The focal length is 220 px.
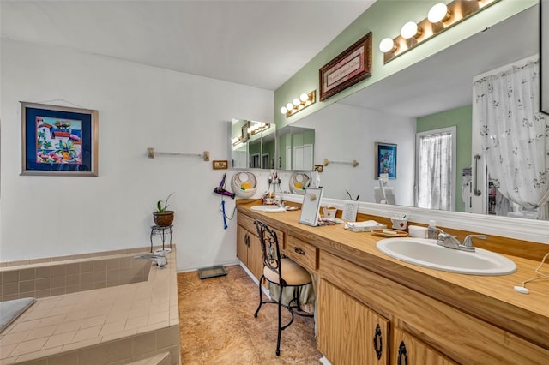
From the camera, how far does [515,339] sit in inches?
23.2

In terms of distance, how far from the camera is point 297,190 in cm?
295

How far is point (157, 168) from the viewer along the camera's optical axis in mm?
2744

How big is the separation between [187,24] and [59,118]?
5.58ft

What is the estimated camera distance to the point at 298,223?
174 centimetres

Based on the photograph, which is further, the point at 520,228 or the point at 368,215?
the point at 368,215

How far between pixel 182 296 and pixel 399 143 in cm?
249

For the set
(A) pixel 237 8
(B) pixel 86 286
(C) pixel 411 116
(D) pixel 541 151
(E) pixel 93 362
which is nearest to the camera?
(D) pixel 541 151

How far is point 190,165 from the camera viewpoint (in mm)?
2908

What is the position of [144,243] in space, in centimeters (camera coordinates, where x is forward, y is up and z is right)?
(267, -75, -158)

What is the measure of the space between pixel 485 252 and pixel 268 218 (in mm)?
1464

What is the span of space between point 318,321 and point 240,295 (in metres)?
1.17

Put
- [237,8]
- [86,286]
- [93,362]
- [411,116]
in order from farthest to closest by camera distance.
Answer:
[86,286], [237,8], [411,116], [93,362]

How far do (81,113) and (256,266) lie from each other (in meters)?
2.56

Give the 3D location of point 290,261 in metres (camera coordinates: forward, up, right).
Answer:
(1.79, -0.65, 0.13)

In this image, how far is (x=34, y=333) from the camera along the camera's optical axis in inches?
50.4

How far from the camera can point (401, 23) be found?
5.09 ft

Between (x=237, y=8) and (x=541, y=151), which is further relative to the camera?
(x=237, y=8)

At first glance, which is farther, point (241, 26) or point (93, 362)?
point (241, 26)

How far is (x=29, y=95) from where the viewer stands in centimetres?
222

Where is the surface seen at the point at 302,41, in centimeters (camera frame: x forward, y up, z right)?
(226, 146, 29)

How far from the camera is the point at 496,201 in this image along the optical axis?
109cm

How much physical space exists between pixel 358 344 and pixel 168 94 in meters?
3.12
